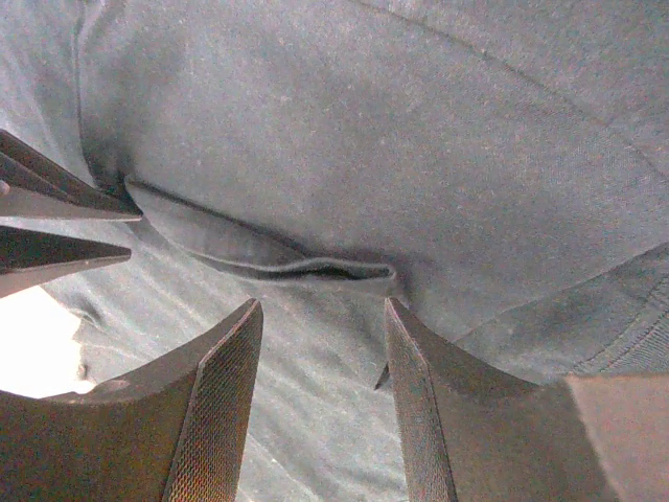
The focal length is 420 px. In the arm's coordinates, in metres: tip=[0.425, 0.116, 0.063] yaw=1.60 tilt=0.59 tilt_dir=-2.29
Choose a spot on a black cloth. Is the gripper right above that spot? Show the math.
Black cloth: pixel (321, 157)
Where the gripper would land: (362, 262)
Offset right in the image ≈ -0.019 m
Offset up in the image ≈ 0.044 m
Image right, in the arm's axes = (cos(yaw), sin(yaw)) = (cos(1.60), sin(1.60)) = (-0.029, 1.000)
Image up, in the arm's axes = (-sin(yaw), cos(yaw)) = (-1.000, -0.029)
Move = offset right · image right + offset up · image up = -0.019 · (-0.029, 1.000) + 0.044 · (-1.000, -0.029) = (-0.043, -0.020) m
Target = tip + move = (0.425, 0.116) + (-0.043, -0.020) = (0.382, 0.096) m
Distance to move = √((-0.043)² + (-0.020)²) = 0.047 m
Lined up (within 0.02 m)? 0.047 ≥ 0.02, so no
